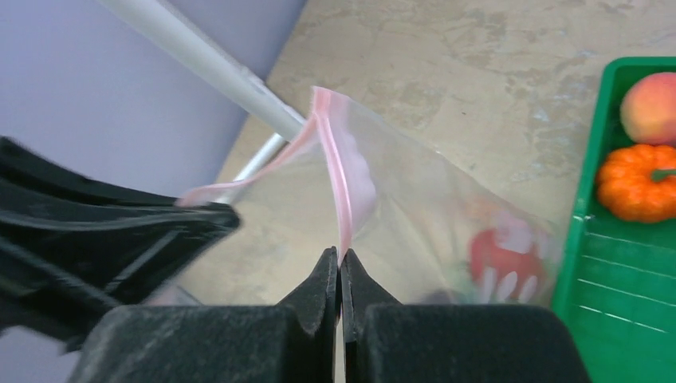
extra camera distance the surface at (119, 73) compared to the surface at (133, 274) (cm) ... 35.0
foreground pick, the surface at (216, 167) vs the surface at (478, 204) ... surface at (478, 204)
camera depth of the surface at (536, 242) (cm) ... 40.1
the surface at (257, 268) camera depth (cm) ... 59.0
